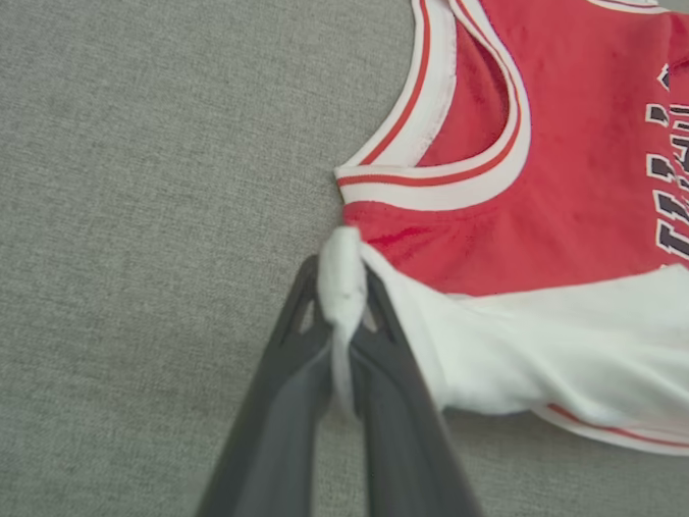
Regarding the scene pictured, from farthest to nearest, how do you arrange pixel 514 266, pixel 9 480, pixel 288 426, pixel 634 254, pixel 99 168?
1. pixel 634 254
2. pixel 514 266
3. pixel 99 168
4. pixel 9 480
5. pixel 288 426

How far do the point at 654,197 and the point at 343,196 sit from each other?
15.2 centimetres

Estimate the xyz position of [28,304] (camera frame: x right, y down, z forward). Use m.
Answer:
(-0.097, 0.014, 0.146)

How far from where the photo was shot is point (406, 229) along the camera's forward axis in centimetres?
18.9

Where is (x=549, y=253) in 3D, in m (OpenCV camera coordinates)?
(0.083, -0.002, 0.206)

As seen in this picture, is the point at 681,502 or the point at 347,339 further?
the point at 681,502

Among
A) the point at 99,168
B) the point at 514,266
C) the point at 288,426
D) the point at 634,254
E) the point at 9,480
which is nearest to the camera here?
the point at 288,426

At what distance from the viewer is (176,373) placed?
0.154 metres

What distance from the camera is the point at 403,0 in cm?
25.3

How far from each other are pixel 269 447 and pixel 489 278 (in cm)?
14.6

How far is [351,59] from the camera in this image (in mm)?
223

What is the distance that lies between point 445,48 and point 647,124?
0.110 m

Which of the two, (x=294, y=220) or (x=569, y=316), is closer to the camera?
(x=569, y=316)

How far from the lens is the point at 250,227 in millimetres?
176

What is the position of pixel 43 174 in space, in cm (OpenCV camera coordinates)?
(-10.1, -2.8, 15.8)

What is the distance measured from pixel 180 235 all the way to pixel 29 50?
3.64 inches

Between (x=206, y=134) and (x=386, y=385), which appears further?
(x=206, y=134)

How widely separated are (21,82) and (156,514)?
0.153 meters

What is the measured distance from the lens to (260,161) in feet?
0.611

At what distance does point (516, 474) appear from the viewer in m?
0.182

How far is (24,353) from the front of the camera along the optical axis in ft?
0.466

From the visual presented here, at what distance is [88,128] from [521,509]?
0.203 meters

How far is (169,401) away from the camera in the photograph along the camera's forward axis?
0.152 metres
